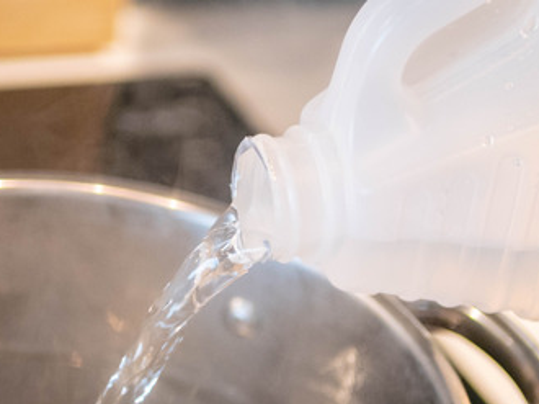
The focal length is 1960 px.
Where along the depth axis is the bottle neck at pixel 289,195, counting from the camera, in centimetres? 57.1 centimetres
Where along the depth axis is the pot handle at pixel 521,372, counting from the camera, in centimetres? 63.5 centimetres
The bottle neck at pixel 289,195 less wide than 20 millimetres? No
